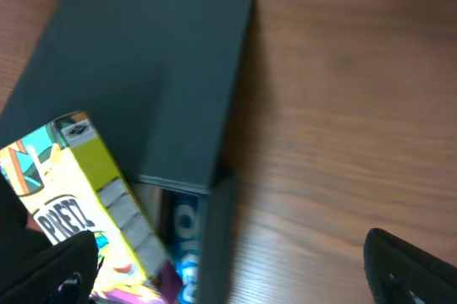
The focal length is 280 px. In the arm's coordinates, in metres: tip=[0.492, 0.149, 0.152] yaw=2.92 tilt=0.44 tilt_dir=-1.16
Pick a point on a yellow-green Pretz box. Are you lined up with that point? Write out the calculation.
Yellow-green Pretz box: at (57, 165)
Spot straight below the gripper: (274, 176)
Gap right in the image ≈ -0.121 m
Gap up in the image ≈ 0.019 m
Image right, in the arm's axes = (cos(yaw), sin(yaw)) = (cos(2.92), sin(2.92)) = (-0.976, 0.220)
Image up, in the arm's axes = (-sin(yaw), cos(yaw)) = (-0.220, -0.976)
Move = gap right × image right + gap up × image up = -0.121 × (-0.976, 0.220) + 0.019 × (-0.220, -0.976) = (0.114, -0.045) m
New position = tip + move = (0.492, 0.149) + (0.114, -0.045) = (0.606, 0.104) m
Distance to move = √(0.114² + (-0.045)²) = 0.123 m
Lined up (within 0.02 m)? 0.123 ≥ 0.02, so no
